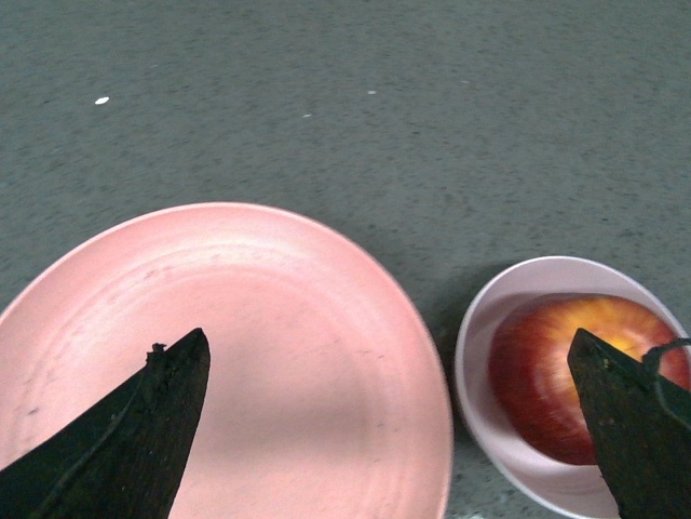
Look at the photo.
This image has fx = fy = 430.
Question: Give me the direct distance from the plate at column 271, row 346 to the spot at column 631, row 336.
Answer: The distance is about 168 millimeters.

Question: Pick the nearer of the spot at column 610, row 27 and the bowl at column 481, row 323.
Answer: The bowl at column 481, row 323 is the nearer one.

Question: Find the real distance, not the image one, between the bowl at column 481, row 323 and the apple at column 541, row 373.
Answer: About 48 millimeters.

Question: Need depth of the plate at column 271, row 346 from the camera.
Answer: Roughly 231 millimeters from the viewpoint.

